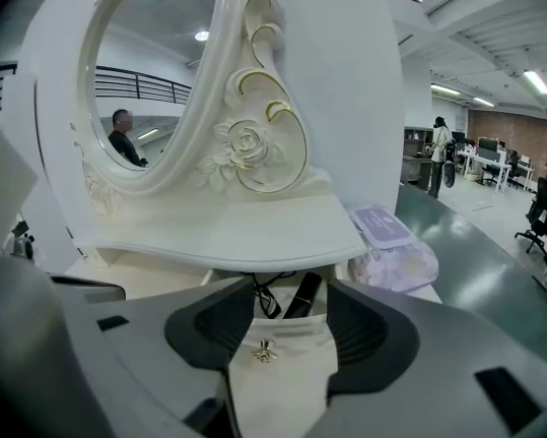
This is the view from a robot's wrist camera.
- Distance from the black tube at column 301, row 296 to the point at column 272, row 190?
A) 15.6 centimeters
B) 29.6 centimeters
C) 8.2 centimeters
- A
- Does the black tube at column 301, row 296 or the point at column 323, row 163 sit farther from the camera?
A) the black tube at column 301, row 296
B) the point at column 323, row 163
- B
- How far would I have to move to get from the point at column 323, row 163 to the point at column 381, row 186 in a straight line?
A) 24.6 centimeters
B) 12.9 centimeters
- B
